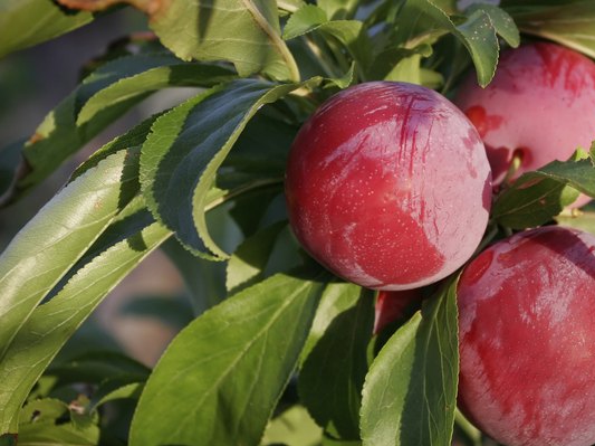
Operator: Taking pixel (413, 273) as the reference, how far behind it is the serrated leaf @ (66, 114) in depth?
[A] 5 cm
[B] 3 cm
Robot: A
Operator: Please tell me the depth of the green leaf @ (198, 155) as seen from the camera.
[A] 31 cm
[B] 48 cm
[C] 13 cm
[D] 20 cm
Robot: A
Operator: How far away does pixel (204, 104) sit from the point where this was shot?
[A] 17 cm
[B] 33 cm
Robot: B
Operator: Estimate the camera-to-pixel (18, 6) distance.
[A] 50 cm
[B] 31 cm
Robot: B
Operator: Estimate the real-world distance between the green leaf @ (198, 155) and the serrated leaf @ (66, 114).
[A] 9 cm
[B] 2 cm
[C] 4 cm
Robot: A
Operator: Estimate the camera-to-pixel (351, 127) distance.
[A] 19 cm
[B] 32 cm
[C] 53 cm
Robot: B
